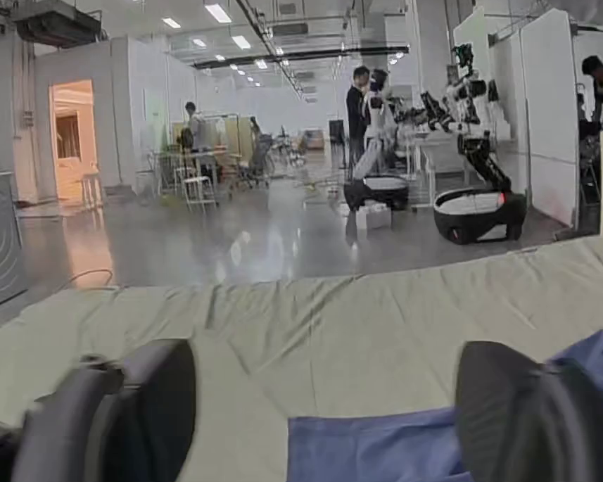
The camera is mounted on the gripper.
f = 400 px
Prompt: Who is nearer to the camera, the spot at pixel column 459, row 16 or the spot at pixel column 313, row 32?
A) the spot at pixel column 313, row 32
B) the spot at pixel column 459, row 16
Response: B

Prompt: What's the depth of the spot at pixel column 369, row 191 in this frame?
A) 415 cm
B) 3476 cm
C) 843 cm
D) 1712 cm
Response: A

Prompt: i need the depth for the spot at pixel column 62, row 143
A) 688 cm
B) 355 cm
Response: A

